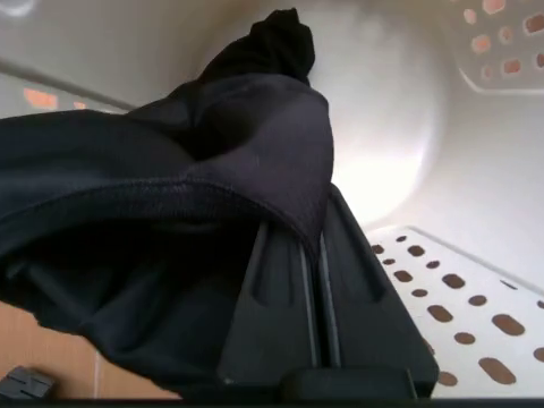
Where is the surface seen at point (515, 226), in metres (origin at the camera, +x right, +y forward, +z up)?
(0.207, 0.307, -0.019)

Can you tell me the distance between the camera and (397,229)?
0.438 metres

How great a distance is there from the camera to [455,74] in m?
0.437

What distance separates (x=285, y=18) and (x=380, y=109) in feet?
0.543

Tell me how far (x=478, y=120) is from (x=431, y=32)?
0.124 meters

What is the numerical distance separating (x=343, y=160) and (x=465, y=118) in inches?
5.88

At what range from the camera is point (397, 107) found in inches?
18.86

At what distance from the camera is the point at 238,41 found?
409mm

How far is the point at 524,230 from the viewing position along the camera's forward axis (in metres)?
0.296

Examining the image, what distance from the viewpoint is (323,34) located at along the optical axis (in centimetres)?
47.2

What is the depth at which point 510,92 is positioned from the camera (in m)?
0.376

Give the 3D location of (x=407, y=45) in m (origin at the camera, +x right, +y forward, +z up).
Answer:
(0.172, 0.462, 0.201)

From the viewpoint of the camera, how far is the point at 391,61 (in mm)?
477

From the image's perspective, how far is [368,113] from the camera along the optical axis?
1.570 ft

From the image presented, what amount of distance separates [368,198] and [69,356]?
17.33 inches

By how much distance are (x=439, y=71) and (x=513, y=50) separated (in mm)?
94

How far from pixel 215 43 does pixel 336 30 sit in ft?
0.520

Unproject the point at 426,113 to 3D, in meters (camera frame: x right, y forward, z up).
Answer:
(0.200, 0.471, 0.116)
